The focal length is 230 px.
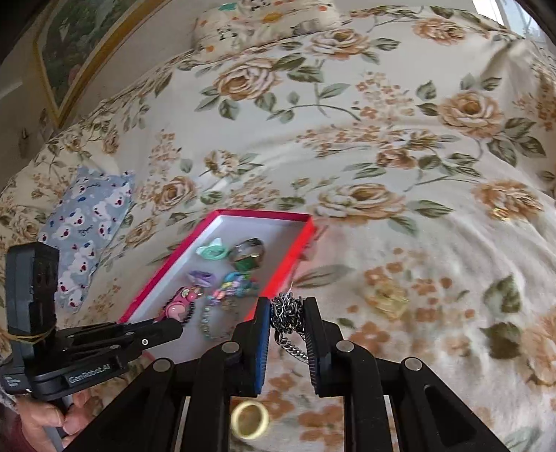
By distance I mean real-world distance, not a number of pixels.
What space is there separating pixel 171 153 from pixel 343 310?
592mm

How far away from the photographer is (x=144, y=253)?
0.44 metres

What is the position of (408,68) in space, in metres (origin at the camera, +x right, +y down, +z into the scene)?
(0.284, -0.360, 0.352)

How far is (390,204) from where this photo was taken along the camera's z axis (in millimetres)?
288

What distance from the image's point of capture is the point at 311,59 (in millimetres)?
416

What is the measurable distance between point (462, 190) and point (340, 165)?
0.23m

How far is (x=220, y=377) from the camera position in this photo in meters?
0.06

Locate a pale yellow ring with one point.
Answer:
[249, 419]

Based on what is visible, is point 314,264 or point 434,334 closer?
point 434,334

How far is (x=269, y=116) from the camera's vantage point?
49.1cm

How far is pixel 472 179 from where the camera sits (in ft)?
0.87

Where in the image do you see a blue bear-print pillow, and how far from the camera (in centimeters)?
(89,227), 51.4 centimeters

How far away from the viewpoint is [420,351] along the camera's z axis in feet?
0.45

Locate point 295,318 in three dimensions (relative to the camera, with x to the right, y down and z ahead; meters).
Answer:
(0.009, 0.048, 0.113)

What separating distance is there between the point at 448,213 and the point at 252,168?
42.7cm

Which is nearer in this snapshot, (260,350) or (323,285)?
(260,350)

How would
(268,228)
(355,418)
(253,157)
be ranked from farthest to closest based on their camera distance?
(253,157) → (268,228) → (355,418)

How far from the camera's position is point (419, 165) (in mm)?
336

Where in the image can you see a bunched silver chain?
[288,317]

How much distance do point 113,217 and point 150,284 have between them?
0.46 meters
